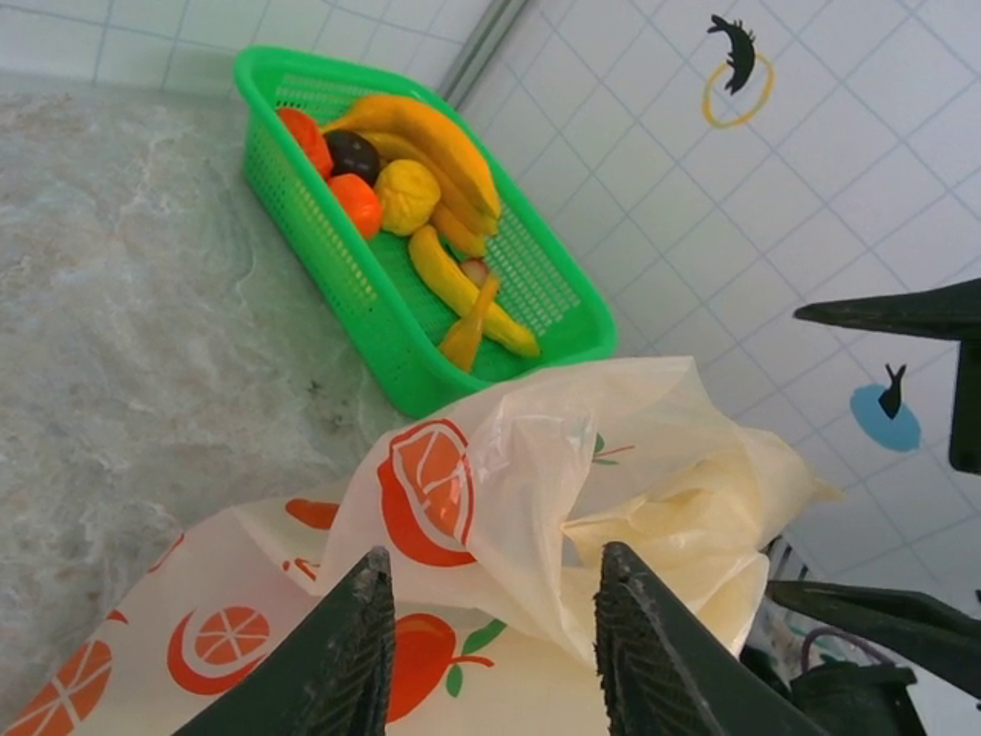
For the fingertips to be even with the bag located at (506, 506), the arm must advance 6.9 cm.
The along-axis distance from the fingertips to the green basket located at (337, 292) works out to 39.2 cm.
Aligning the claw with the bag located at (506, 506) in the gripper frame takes 0.4 cm to the right and 4.4 cm down.
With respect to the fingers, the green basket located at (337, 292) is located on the left.
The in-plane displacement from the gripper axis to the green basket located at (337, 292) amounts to 12.5 cm to the left and 9.5 cm down.
